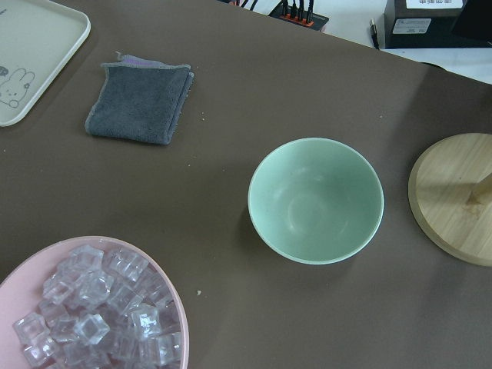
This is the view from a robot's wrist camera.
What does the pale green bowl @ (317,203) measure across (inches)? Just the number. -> 5.2
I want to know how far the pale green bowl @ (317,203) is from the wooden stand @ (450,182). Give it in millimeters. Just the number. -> 146
